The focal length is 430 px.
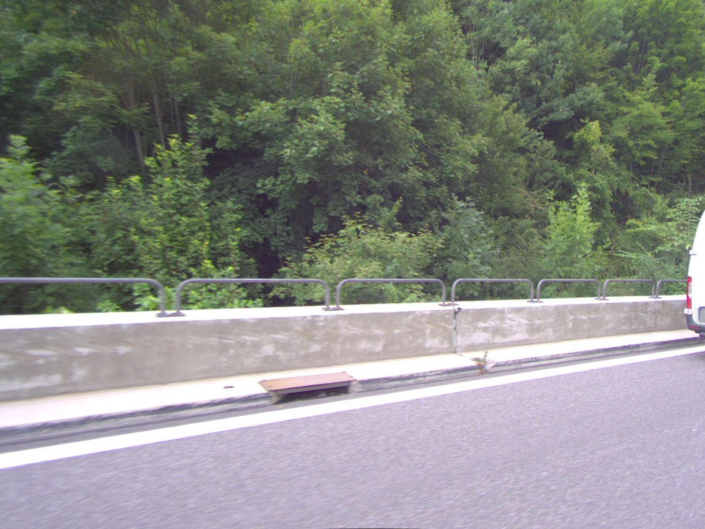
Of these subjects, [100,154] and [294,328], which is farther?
[100,154]

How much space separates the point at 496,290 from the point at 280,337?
36.0 ft

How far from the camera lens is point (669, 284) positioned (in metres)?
6.58

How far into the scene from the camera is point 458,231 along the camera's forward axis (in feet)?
43.4

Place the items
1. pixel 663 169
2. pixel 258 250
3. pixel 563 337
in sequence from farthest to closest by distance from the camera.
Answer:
pixel 663 169 → pixel 258 250 → pixel 563 337

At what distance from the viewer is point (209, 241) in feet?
37.8

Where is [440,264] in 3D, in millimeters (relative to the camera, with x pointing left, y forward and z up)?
(-2910, 14077, -6)

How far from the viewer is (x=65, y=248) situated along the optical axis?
8414 millimetres

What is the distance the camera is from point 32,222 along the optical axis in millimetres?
7848

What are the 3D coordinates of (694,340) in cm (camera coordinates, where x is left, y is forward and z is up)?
(-512, 620, -109)

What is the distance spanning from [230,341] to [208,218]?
288 inches

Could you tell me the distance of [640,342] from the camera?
6.90 meters

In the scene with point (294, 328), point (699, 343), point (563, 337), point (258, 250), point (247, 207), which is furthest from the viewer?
point (258, 250)

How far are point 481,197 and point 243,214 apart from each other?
34.9 feet

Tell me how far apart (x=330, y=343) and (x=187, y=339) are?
1.77 metres

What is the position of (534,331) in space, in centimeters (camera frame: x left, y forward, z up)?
(-327, 758, -115)

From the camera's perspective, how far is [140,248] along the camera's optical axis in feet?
34.1

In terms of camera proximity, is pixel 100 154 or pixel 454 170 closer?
pixel 100 154

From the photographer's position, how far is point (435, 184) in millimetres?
15759

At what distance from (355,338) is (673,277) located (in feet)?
16.7

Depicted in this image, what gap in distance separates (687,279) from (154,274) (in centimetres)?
1021

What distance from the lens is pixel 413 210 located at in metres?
14.5

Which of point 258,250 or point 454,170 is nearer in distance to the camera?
point 454,170
